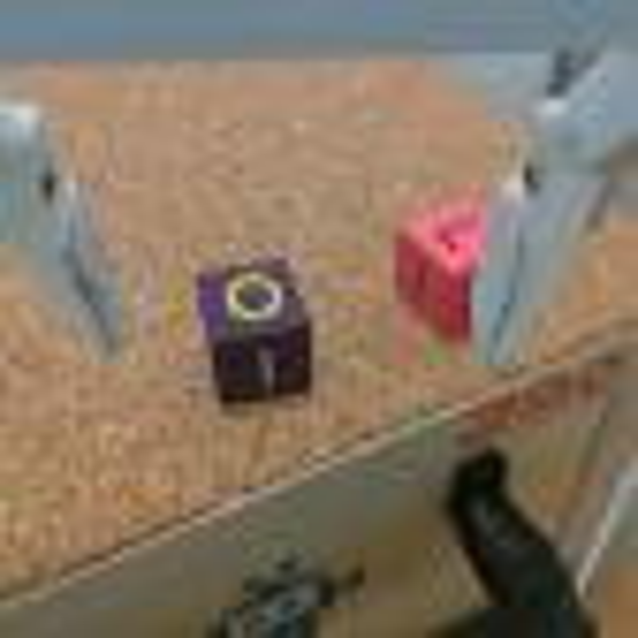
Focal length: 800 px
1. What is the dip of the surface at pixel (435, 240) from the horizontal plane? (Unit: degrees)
3
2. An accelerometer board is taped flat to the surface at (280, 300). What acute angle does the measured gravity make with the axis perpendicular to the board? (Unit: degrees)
2
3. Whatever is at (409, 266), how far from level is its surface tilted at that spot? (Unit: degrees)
88
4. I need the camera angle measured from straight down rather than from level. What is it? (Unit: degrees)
45
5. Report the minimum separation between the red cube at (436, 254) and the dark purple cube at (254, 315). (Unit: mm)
46
